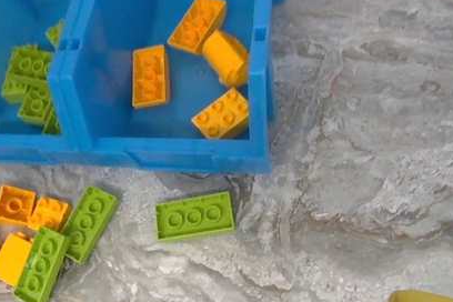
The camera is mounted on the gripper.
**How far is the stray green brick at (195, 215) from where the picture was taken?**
The depth is 35.8 cm.

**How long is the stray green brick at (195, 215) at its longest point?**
It measures roughly 6.4 cm.

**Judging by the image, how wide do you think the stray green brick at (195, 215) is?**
Close to 3.2 cm.

